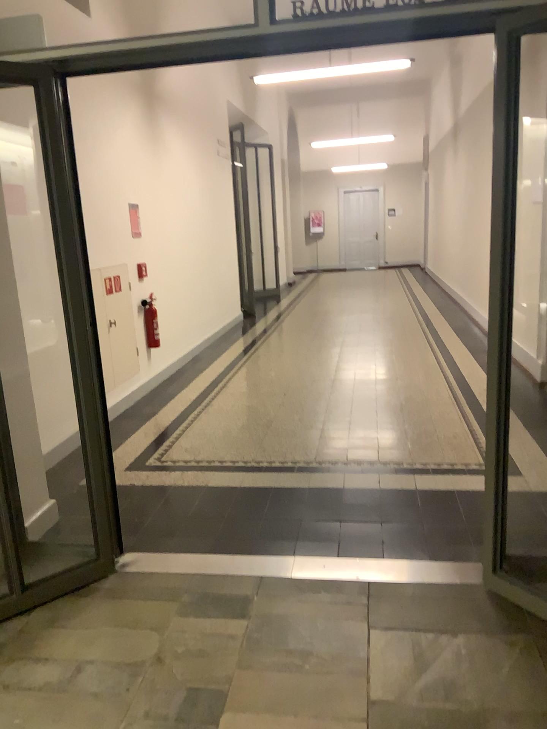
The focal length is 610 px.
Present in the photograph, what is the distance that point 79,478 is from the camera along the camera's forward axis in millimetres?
3959

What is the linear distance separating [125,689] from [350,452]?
91.6 inches

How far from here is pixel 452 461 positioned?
3834 mm

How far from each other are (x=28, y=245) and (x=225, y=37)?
233 centimetres

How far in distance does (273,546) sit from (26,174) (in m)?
2.72

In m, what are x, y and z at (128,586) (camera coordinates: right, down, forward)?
(-0.62, 1.00, 2.63)

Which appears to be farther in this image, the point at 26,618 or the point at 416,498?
the point at 416,498

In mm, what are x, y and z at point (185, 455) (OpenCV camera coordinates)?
(-600, 684, 4176)

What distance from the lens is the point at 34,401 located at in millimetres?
3916

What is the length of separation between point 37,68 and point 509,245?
188cm

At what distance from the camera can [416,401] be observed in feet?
16.4

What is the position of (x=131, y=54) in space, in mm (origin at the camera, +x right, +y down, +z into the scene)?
(-542, -1160, 2324)

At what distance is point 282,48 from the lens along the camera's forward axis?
6.84ft

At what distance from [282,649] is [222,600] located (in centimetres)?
40

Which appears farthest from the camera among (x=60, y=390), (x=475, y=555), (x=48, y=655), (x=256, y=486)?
(x=60, y=390)

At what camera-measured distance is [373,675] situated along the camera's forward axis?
80.7 inches

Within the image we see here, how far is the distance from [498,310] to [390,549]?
4.23 ft

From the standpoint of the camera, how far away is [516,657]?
2.10 m

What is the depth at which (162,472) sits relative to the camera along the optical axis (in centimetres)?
390

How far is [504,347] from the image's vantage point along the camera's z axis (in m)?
2.16

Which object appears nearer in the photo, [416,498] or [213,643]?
[213,643]

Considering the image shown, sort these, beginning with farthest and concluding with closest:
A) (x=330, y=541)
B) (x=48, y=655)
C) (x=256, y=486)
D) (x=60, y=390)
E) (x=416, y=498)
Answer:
(x=60, y=390)
(x=256, y=486)
(x=416, y=498)
(x=330, y=541)
(x=48, y=655)

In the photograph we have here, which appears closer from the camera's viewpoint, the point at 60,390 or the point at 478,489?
the point at 478,489
